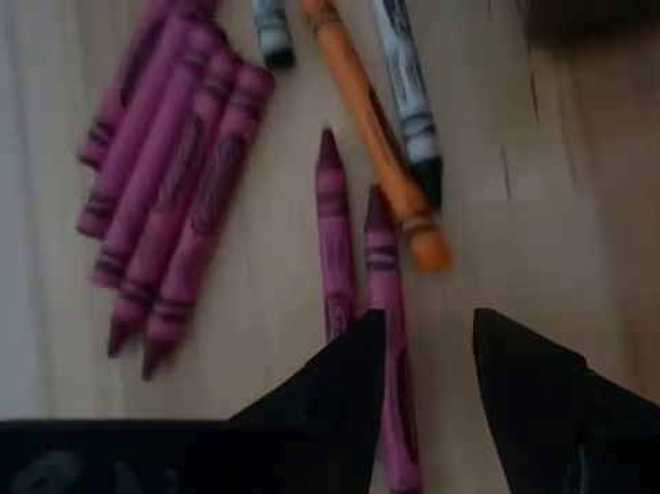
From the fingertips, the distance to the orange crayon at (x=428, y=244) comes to 22 millimeters.
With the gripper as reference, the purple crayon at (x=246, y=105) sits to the left.
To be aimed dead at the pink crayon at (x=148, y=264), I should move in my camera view up.
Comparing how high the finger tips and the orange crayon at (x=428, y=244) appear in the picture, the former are lower.
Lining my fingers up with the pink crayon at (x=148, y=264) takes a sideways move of 80 millimeters left.
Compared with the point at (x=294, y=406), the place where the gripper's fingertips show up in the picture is higher.
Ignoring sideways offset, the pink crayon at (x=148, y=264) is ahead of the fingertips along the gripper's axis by 18 millimeters.
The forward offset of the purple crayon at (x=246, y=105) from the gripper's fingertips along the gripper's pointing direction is 30 millimeters.
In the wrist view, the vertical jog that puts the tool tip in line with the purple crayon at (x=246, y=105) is 52 millimeters up.
